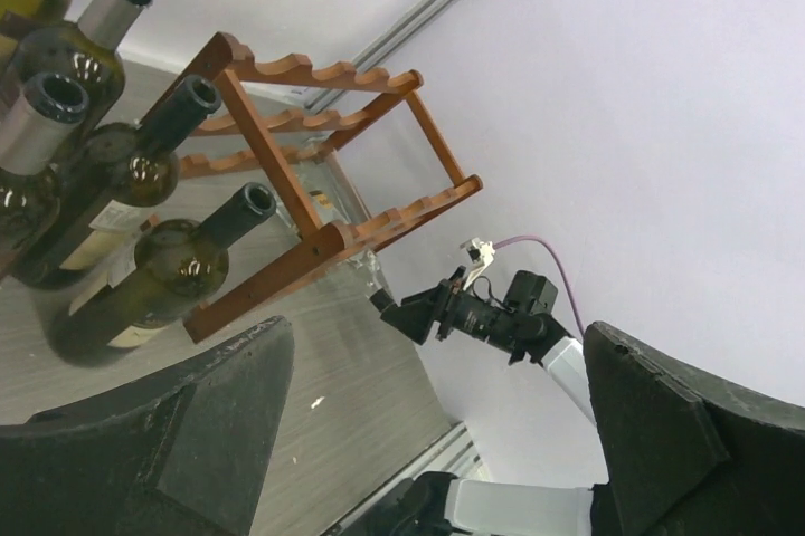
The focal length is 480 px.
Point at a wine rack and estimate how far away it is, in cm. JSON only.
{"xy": [334, 239], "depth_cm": 45.5}
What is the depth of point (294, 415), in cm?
65.0
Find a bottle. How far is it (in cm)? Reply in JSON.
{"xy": [120, 173], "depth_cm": 37.9}
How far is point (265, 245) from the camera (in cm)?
74.0
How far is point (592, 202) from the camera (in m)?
0.80
